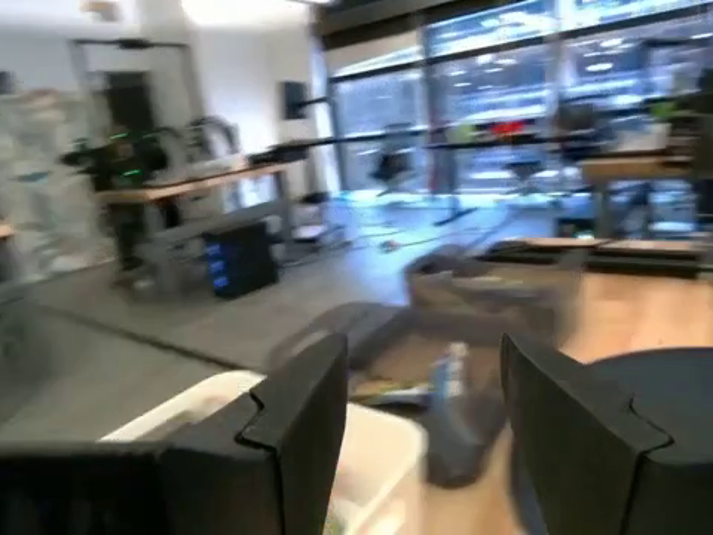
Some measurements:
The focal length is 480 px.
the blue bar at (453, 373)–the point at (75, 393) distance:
2.5 m
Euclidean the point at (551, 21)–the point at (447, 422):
4.7 m
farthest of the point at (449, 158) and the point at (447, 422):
The point at (449, 158)
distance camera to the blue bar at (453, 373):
0.4 m
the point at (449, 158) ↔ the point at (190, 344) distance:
3.1 m
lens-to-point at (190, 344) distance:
2.8 m
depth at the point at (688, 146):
0.5 m
